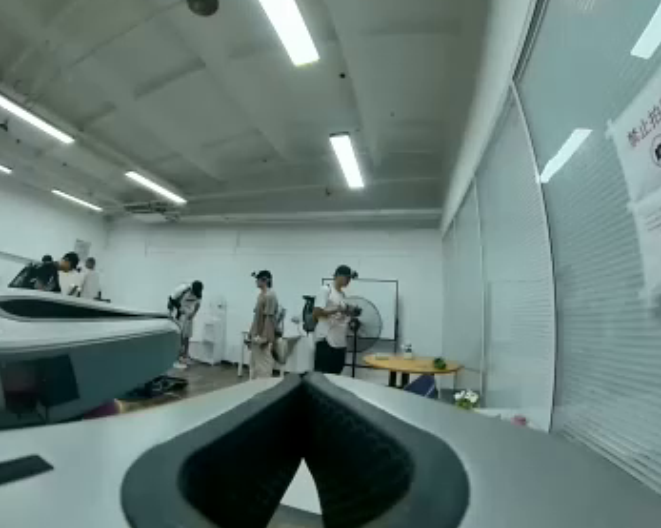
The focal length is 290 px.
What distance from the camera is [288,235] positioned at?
5141 millimetres

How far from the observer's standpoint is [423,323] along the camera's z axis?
14.088 ft

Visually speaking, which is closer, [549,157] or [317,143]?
[549,157]

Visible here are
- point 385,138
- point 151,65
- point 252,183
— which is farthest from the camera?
point 252,183

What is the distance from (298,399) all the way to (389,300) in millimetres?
4324

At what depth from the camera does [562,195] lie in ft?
3.12

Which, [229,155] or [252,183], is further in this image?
[252,183]

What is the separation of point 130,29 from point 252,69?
1390 millimetres

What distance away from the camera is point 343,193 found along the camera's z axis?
4705 millimetres

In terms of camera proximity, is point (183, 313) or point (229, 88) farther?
point (183, 313)

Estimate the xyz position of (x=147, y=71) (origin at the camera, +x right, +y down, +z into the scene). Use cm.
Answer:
(-212.4, -223.7, 253.9)

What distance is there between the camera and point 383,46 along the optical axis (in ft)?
7.49

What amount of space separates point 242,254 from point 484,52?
4.80 metres

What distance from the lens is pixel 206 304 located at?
511.4 cm

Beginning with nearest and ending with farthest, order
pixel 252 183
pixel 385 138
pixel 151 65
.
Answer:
pixel 151 65 < pixel 385 138 < pixel 252 183

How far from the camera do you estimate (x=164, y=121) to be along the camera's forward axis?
345.7 cm

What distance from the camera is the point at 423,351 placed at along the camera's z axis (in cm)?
420.6

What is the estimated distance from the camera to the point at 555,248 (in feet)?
3.42

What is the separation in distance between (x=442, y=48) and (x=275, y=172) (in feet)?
11.16

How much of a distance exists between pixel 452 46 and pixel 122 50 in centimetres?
345.1

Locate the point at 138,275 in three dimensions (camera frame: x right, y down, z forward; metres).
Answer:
(-4.365, 0.336, 5.760)

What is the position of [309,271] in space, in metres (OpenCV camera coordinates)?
(-0.355, 0.134, 4.918)

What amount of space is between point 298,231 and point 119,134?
3496mm
